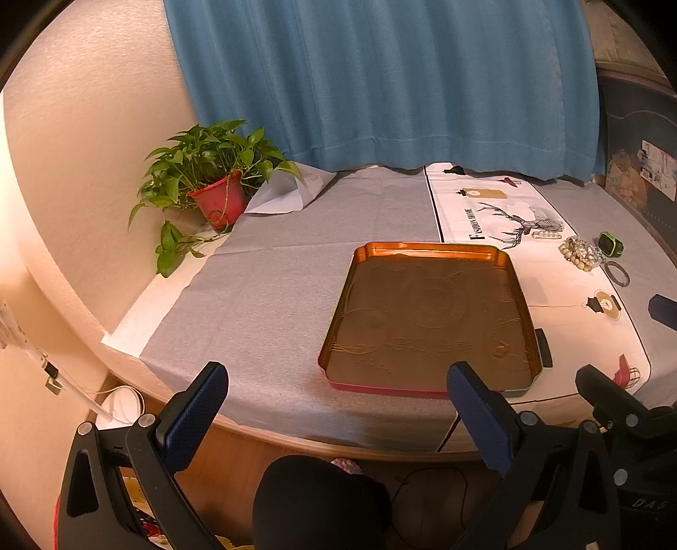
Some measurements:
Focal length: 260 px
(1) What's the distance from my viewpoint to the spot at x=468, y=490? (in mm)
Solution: Maybe 474 millimeters.
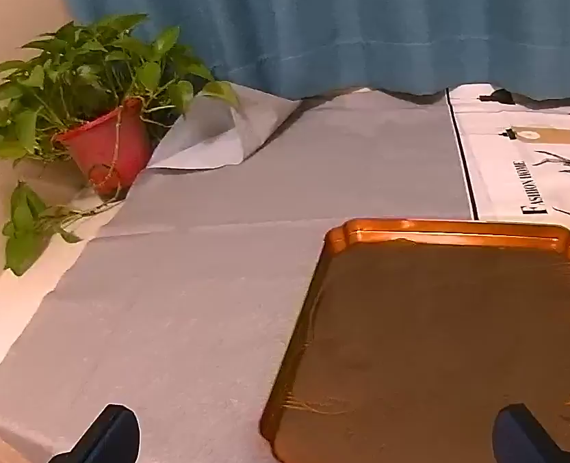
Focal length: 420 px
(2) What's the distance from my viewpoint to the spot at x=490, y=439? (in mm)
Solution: Maybe 219 millimeters.
